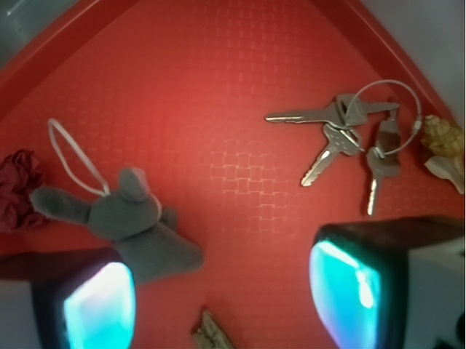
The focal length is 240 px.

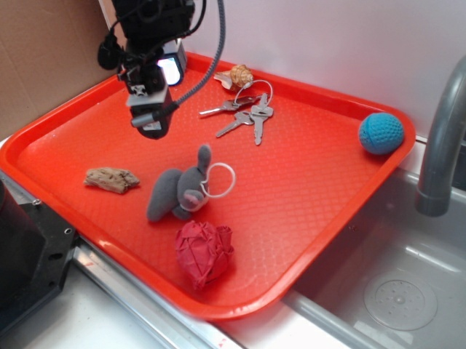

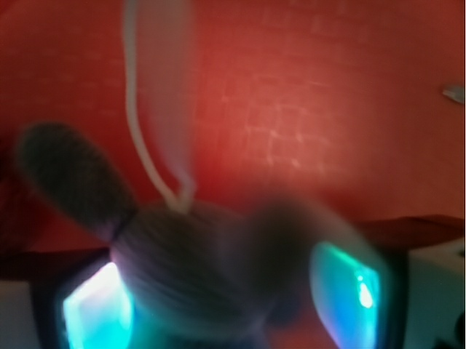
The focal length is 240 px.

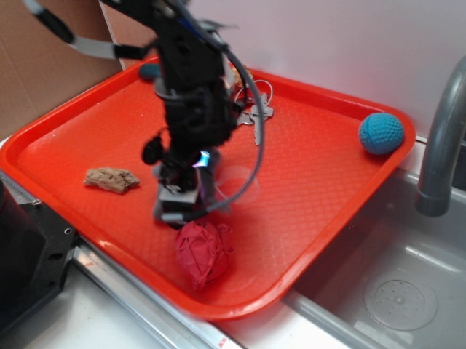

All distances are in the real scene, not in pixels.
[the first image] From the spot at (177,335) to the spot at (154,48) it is 18.6 centimetres.
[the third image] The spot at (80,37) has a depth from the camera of 7.2 centimetres.
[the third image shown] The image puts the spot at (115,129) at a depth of 7.5 centimetres.
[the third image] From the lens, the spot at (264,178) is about 7.5 centimetres away.
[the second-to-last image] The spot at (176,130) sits 7.6 centimetres from the camera.
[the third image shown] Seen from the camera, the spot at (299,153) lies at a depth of 7.7 centimetres.
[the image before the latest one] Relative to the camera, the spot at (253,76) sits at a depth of 7.5 centimetres.
